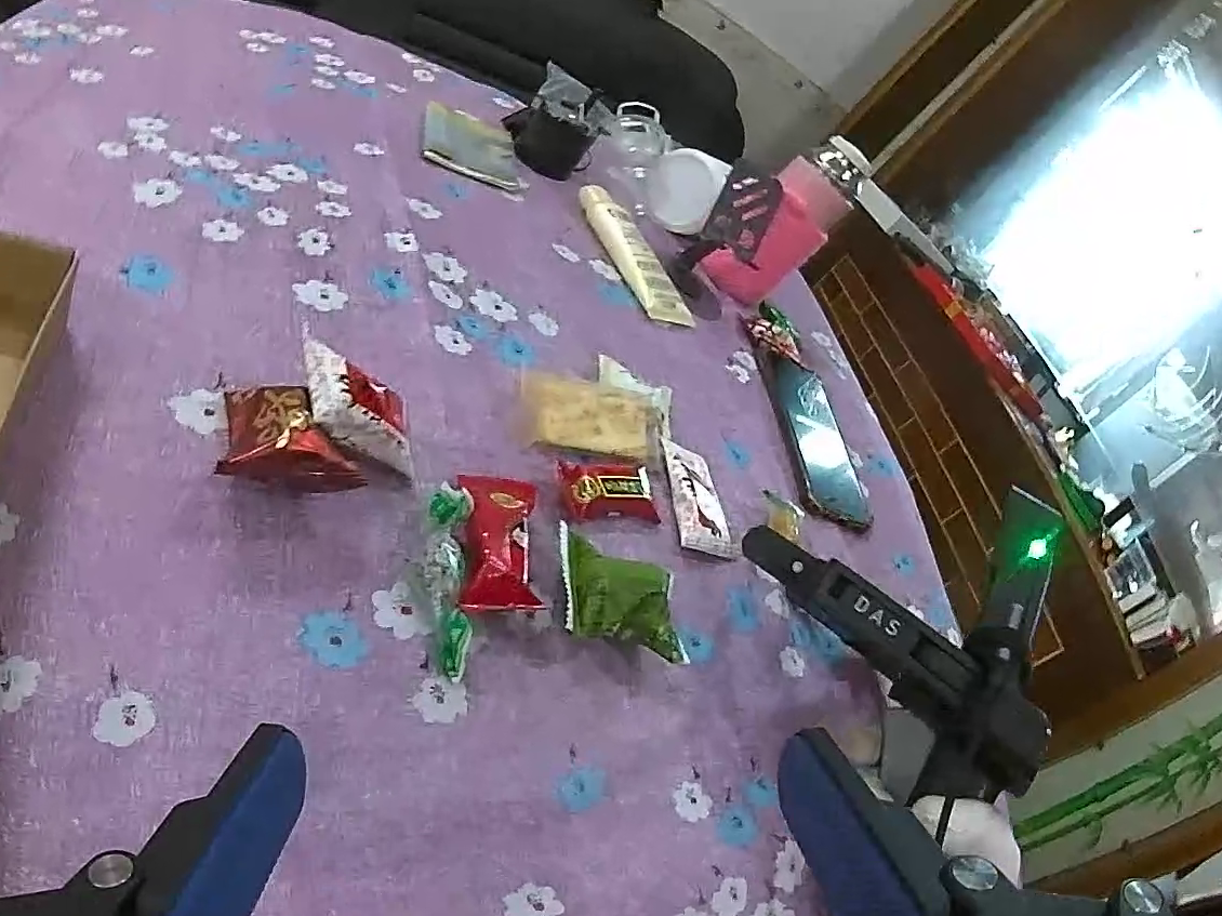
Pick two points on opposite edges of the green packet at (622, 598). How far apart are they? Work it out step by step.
Physical size: about 3.4 cm
Edge pixels: (611, 640), (633, 559)
Size in the image = sqrt((633 - 611)^2 + (640 - 559)^2) = 84 px
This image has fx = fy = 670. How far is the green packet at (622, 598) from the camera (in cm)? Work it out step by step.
Distance = focal length * physical size / size in the image = 670 * 3.4 / 84 = 27.1 cm
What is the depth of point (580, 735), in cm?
24.5
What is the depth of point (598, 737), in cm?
24.9
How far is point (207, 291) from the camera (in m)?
0.255
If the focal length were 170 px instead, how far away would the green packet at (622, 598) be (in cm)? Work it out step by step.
Distance = focal length * physical size / size in the image = 170 * 3.4 / 84 = 6.9 cm
